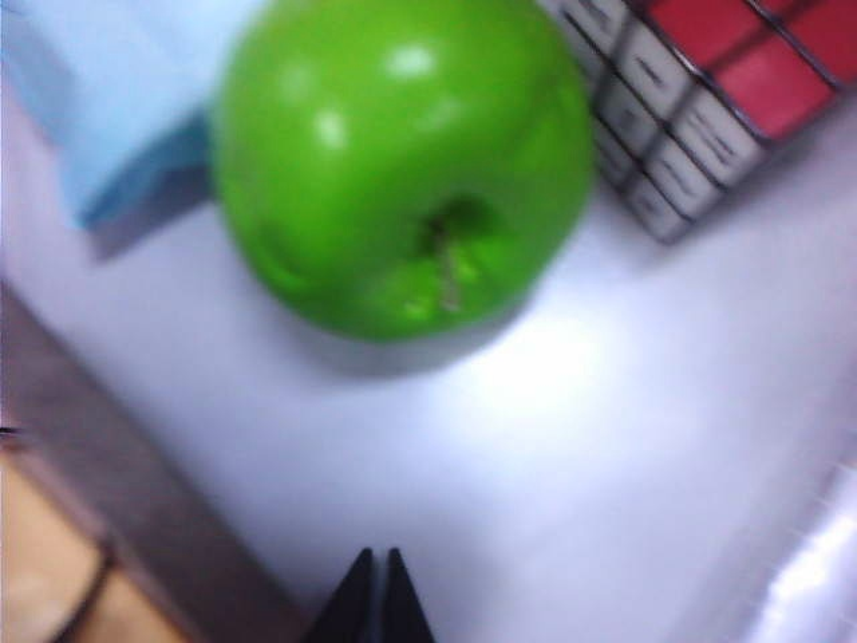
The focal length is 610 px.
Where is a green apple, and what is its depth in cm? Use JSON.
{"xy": [403, 166], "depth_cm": 9.9}
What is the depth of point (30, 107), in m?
0.16
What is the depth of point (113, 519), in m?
0.15
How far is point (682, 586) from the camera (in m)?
0.15
